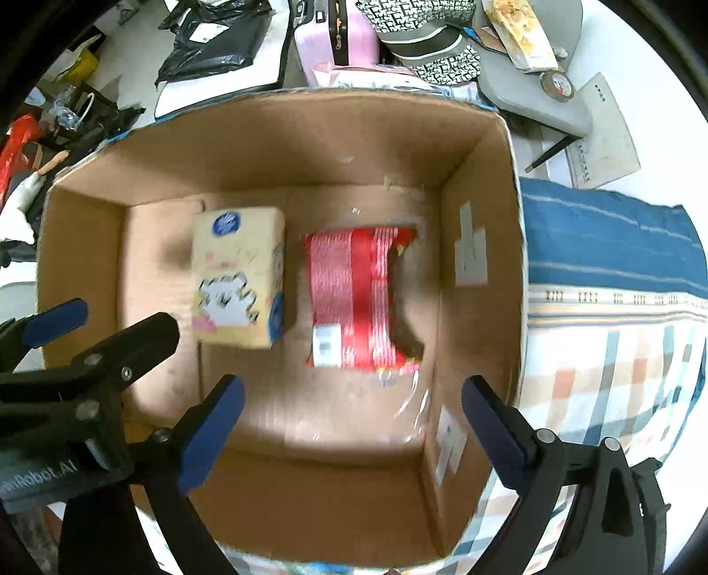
the spot at <353, 350> depth value: 174 millimeters.
point-to-point distance the spot at <127, 228>–the spot at <200, 421>: 245 millimeters.
distance the spot at <251, 340> to the spot at <353, 350>: 65 millimeters.
the spot at <294, 352> to the spot at <277, 329> straight line: 27 millimeters.
range to the spot at <294, 352>: 202 millimeters.
